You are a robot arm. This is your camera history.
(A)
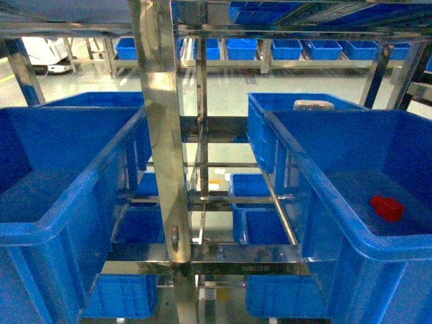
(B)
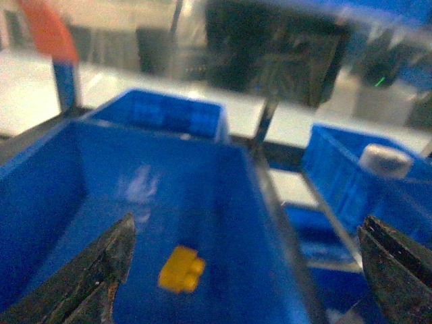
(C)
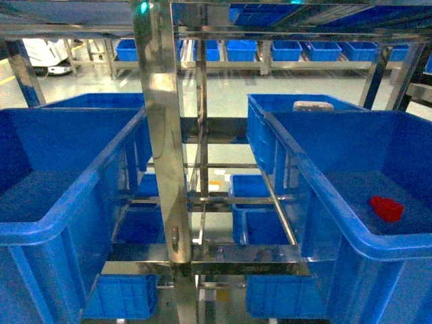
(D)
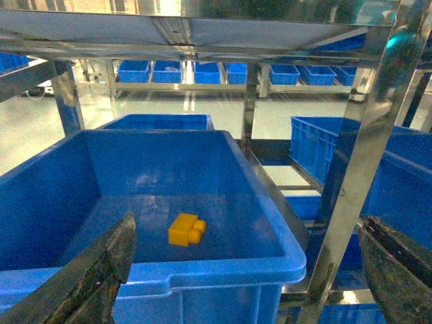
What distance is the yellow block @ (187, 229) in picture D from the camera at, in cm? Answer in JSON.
{"result_cm": 50.7}
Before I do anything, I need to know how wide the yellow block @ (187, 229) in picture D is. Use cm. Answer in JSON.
{"result_cm": 6.6}
